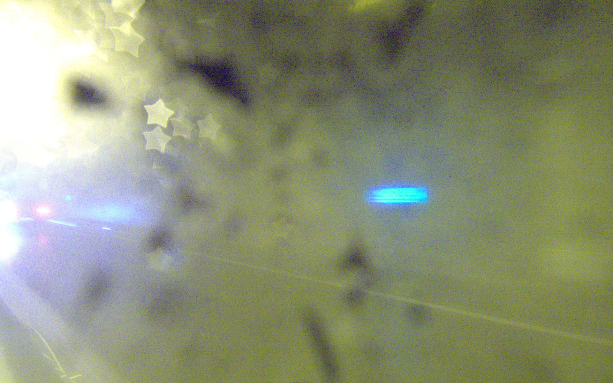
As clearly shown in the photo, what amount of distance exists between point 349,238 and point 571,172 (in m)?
3.89

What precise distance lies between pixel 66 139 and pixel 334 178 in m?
17.3

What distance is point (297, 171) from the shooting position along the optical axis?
8188mm

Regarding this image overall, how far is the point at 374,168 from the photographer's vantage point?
22.2 ft

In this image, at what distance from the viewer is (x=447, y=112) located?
18.7 ft

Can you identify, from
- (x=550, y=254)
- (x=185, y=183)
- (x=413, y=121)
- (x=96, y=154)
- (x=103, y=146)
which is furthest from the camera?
(x=96, y=154)

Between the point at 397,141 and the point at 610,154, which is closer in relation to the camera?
the point at 610,154

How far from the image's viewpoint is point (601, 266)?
14.0 feet

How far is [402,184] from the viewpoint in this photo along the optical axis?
20.8 feet

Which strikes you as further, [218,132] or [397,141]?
[218,132]

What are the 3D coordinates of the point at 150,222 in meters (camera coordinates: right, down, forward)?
(-6.51, 1.36, 13.66)

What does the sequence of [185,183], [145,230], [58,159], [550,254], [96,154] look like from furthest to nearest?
[58,159], [96,154], [145,230], [185,183], [550,254]

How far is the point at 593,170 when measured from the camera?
14.7 feet

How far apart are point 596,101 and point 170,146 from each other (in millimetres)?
12184

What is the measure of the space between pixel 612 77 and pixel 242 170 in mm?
8109

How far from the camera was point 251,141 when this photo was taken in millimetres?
9274

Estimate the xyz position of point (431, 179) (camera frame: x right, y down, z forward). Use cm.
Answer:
(241, -19, 594)

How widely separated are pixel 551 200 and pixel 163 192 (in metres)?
12.5

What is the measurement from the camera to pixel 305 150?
7.98 m

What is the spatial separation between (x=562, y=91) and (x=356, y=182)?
3.70 m

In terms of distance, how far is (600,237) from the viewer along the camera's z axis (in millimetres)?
4375

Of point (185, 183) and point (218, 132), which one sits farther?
point (185, 183)

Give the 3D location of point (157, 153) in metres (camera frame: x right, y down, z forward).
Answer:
(-5.99, -1.48, 13.20)
